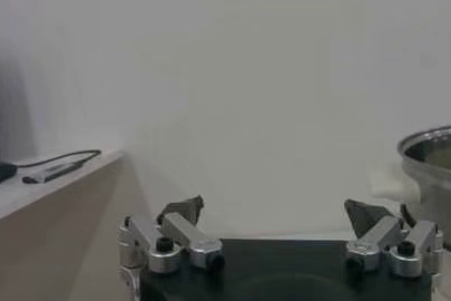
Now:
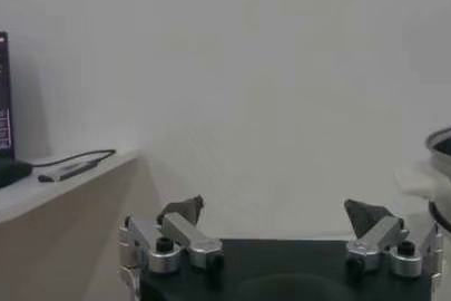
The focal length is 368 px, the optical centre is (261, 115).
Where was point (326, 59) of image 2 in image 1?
[309, 62]
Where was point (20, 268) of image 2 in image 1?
[5, 267]
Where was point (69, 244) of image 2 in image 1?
[54, 243]
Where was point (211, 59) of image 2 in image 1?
[196, 61]
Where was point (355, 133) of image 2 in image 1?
[337, 134]
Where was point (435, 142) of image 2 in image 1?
[408, 146]
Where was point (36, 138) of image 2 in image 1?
[20, 138]
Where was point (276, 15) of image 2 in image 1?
[261, 17]
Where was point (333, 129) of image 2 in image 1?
[316, 130]
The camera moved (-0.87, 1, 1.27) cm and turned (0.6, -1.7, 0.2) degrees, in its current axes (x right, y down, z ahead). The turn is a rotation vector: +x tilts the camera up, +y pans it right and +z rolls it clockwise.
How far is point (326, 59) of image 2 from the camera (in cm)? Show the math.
Match in image 1: (309, 62)
Lens distortion: small
Without the rotation = (309, 62) rotated by (-0.6, 1.7, -0.2) degrees = (320, 66)
Shift in y = 66 - 59 = 7 px, too small to triangulate
Estimated depth ~ 66.3 cm
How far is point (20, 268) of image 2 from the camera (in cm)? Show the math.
Match in image 1: (5, 267)
Lens distortion: small
Without the rotation = (5, 267) rotated by (-0.6, 1.7, -0.2) degrees = (20, 269)
Shift in y = 269 - 268 = 1 px, too small to triangulate
Estimated depth ~ 79.7 cm
